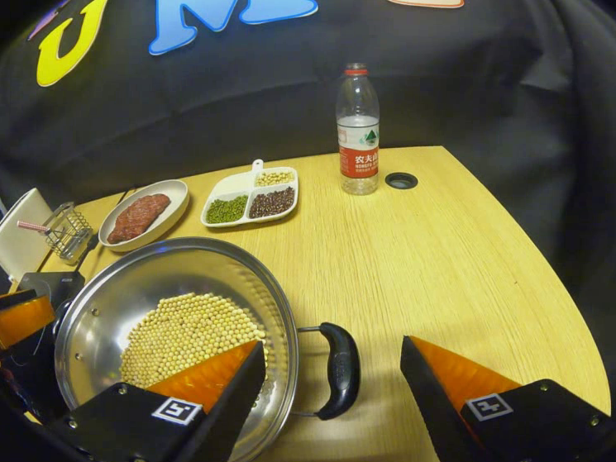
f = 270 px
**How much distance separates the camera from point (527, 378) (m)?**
Point (527, 378) sits about 0.141 m away.

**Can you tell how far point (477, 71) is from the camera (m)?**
0.352 m, roughly.

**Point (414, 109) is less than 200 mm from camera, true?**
nope

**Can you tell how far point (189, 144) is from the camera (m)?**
It's 0.516 m away.

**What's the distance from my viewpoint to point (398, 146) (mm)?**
Estimated at 510 mm.

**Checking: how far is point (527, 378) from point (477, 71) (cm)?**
I'd say 57.1 cm.

